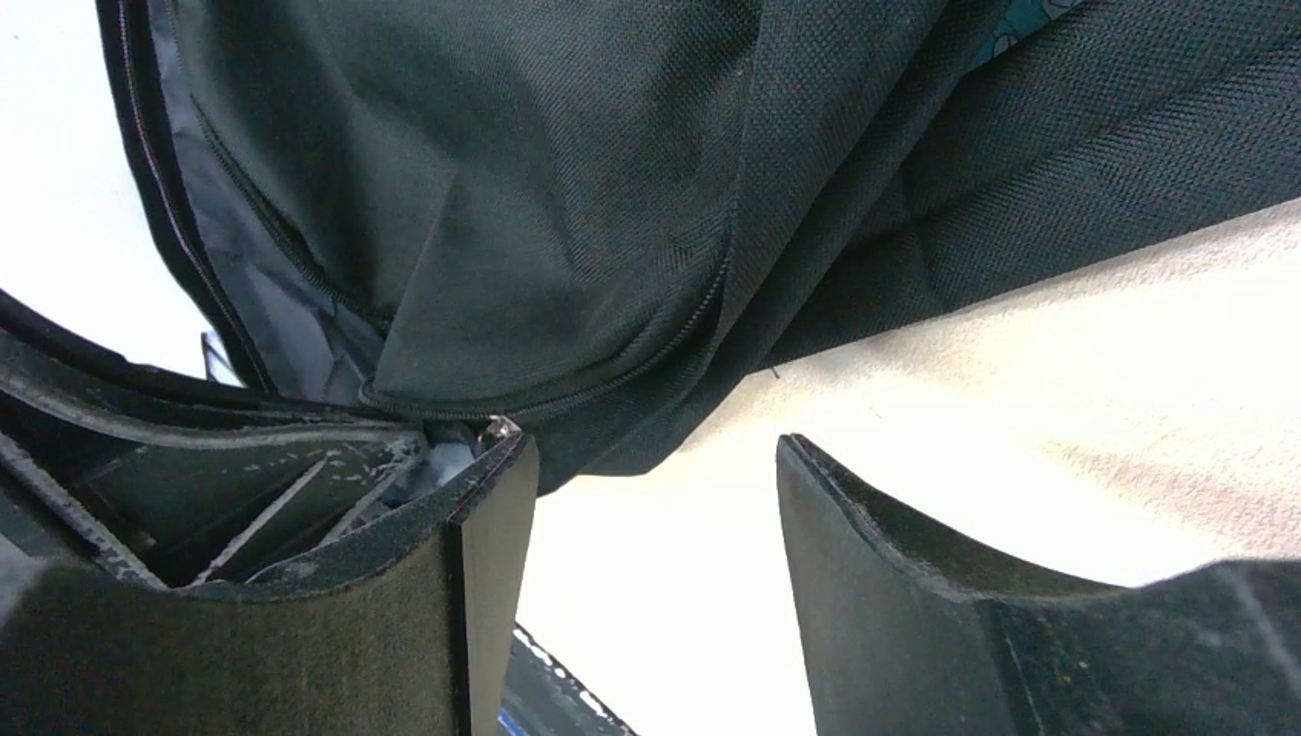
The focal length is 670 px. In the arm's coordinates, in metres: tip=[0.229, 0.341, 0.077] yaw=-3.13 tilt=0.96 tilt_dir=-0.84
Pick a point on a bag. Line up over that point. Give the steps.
Bag: at (530, 213)
Where the gripper would land: (809, 393)
Gap right in the image ≈ -0.060 m
Gap up in the image ≈ 0.051 m
Image right, in the arm's axes = (cos(yaw), sin(yaw)) = (cos(-3.13), sin(-3.13)) = (-1.000, -0.012)
Image up, in the arm's axes = (-sin(yaw), cos(yaw)) = (0.012, -1.000)
Move = gap right * image right + gap up * image up = -0.060 * (-1.000, -0.012) + 0.051 * (0.012, -1.000) = (0.061, -0.050) m
Target = tip + move = (0.229, 0.341) + (0.061, -0.050) = (0.290, 0.291) m
Distance to move = sqrt(0.061^2 + (-0.050)^2) = 0.079 m
Lined up to begin with (within 0.02 m)? 0.079 >= 0.02, so no
